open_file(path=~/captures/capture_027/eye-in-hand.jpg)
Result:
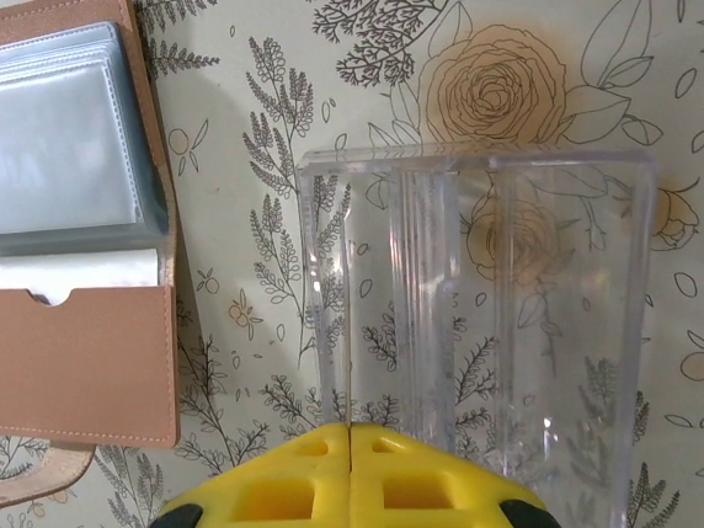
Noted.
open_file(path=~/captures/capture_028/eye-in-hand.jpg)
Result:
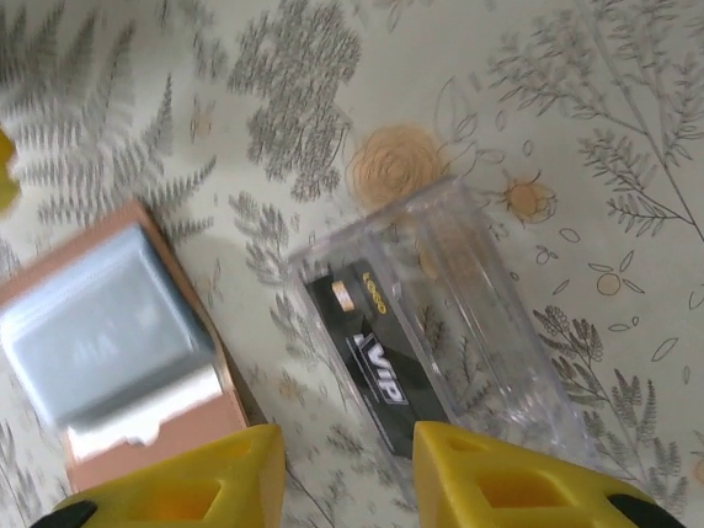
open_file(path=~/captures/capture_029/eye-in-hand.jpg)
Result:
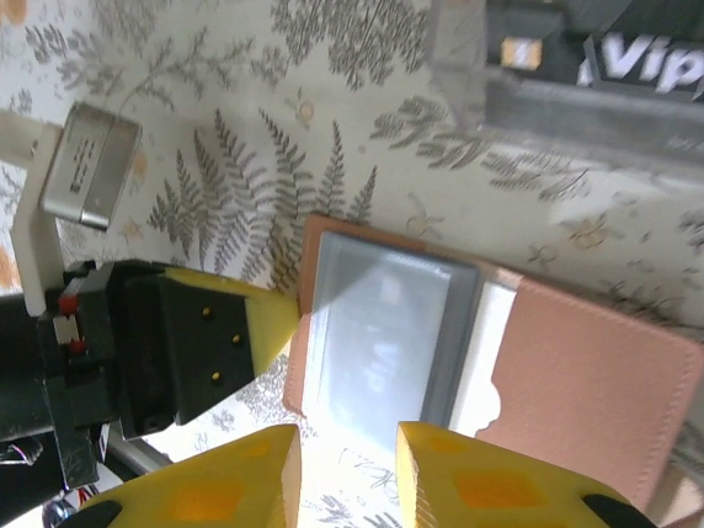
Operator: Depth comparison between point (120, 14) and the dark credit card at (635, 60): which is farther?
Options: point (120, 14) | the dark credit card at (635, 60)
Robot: point (120, 14)
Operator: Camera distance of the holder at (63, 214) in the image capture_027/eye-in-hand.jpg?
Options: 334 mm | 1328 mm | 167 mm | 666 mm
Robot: 167 mm
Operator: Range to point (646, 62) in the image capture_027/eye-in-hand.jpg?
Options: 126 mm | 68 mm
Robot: 126 mm
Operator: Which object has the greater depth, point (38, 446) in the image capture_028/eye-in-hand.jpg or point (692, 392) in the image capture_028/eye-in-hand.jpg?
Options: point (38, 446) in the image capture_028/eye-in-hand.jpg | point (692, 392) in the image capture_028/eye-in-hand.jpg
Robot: point (38, 446) in the image capture_028/eye-in-hand.jpg
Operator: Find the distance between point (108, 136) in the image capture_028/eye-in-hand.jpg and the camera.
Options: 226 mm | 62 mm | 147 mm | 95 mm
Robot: 226 mm
